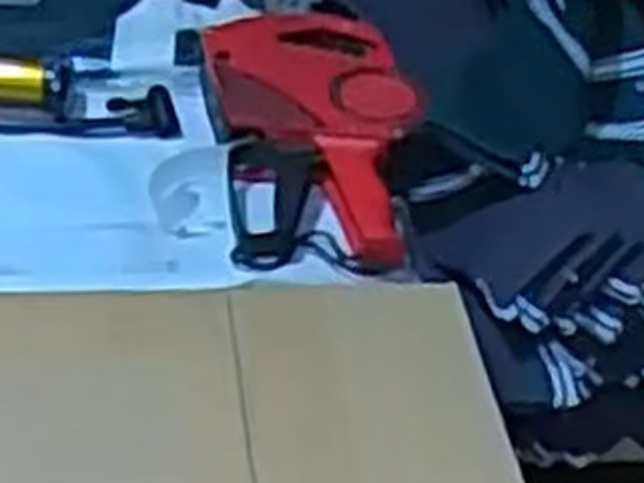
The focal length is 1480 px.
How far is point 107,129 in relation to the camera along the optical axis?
36.38 inches

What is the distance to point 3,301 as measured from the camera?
0.79 metres

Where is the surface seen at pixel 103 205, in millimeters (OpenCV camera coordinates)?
(-129, -21, 866)

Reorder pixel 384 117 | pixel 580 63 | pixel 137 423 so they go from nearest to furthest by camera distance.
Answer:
pixel 137 423
pixel 384 117
pixel 580 63

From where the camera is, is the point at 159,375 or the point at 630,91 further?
the point at 630,91

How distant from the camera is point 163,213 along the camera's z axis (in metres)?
0.86

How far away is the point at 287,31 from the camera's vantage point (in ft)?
3.19

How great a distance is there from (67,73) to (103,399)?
323 millimetres

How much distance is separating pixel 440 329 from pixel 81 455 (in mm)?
199

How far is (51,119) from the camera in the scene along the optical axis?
917mm

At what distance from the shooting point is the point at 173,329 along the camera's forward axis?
77.5 cm

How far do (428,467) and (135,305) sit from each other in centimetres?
19.3

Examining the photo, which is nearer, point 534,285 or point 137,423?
point 137,423

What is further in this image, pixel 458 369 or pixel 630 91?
pixel 630 91

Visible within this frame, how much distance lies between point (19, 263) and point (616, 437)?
1.252ft

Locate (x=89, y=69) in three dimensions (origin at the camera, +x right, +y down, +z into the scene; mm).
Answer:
(-154, -114, 970)

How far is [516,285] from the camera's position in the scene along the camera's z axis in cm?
82.1

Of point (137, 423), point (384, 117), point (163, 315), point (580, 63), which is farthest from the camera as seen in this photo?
point (580, 63)

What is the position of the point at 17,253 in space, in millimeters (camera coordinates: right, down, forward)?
(-173, 7, 827)

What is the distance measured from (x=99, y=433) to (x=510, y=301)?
0.823 ft

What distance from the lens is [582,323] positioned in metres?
0.82

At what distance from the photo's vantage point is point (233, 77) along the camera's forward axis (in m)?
0.91
